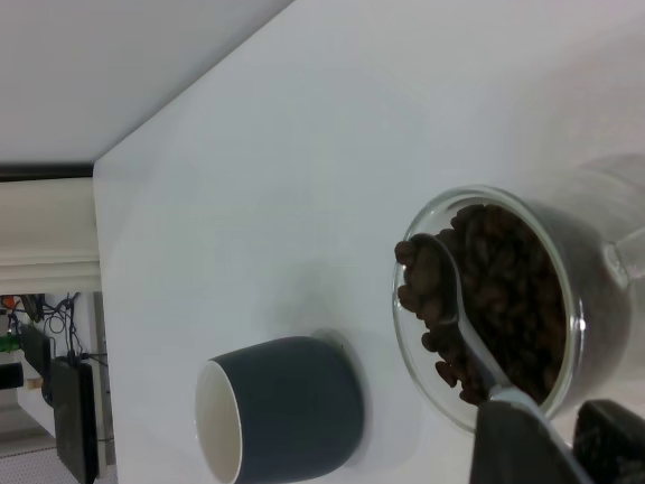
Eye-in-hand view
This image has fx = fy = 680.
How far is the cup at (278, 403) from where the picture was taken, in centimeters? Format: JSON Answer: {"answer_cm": 40.4}
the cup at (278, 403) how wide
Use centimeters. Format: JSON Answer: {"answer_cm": 11.0}
